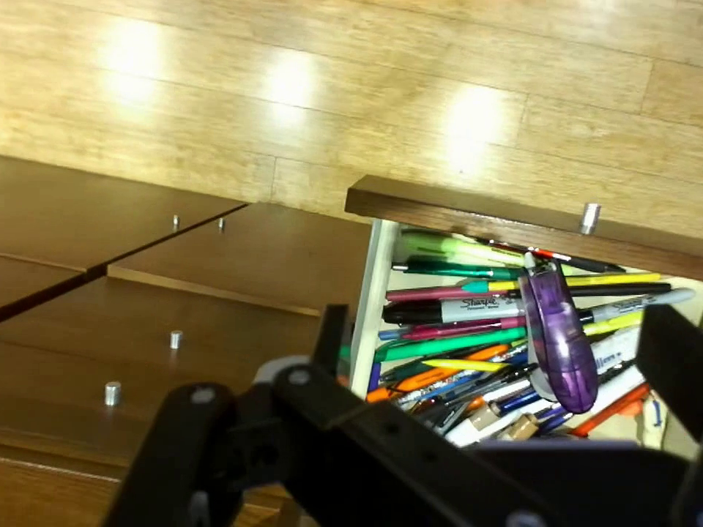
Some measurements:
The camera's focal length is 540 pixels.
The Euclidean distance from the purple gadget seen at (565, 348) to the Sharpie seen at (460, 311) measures 0.1 m.
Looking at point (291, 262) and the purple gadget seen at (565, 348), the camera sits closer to the purple gadget seen at (565, 348).
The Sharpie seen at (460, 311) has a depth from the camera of 0.5 m.
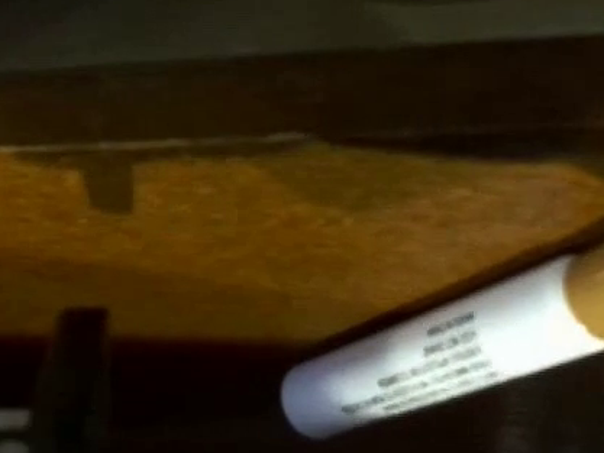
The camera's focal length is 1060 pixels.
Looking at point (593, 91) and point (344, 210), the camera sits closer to point (593, 91).
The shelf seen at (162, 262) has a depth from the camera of 0.2 m.
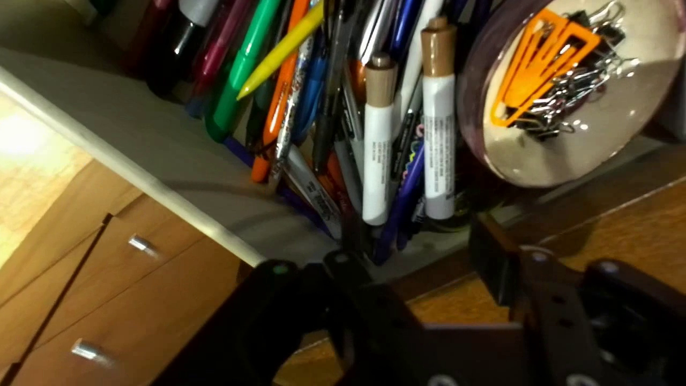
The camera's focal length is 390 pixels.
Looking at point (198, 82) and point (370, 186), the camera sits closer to point (198, 82).
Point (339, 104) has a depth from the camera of 0.2 m.
